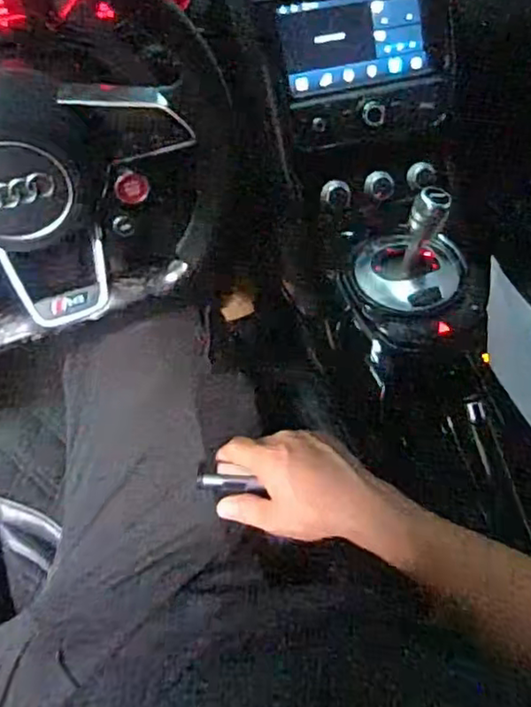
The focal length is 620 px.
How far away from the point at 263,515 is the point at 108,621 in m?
0.137

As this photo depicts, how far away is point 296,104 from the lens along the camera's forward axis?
2.228 ft

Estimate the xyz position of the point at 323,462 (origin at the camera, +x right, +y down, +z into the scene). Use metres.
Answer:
(0.051, 0.086, 0.535)

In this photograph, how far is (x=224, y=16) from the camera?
2.064 feet

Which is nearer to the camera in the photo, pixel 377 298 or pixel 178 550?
pixel 178 550

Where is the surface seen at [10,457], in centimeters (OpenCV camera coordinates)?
(-28.4, 10.9, 77.1)

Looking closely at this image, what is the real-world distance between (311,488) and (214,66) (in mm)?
447

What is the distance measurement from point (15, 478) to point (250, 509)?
0.339m

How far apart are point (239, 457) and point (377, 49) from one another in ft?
1.580

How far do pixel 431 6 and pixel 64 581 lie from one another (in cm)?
70.7

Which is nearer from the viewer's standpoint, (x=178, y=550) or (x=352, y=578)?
(x=352, y=578)

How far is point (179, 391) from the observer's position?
628mm

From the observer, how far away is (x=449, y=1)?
654 mm

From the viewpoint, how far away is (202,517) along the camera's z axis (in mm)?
587

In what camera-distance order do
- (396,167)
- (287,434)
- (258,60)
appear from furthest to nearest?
(396,167) → (258,60) → (287,434)

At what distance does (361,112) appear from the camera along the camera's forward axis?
687mm

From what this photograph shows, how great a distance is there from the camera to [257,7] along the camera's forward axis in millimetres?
633

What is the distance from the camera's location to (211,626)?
0.509m

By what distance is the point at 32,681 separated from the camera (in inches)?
22.09

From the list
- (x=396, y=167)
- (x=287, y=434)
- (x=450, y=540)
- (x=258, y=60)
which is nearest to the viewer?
(x=450, y=540)

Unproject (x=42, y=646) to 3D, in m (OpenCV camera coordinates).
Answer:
(-0.171, 0.224, 0.564)

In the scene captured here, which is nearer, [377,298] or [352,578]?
[352,578]

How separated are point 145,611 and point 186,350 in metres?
0.222
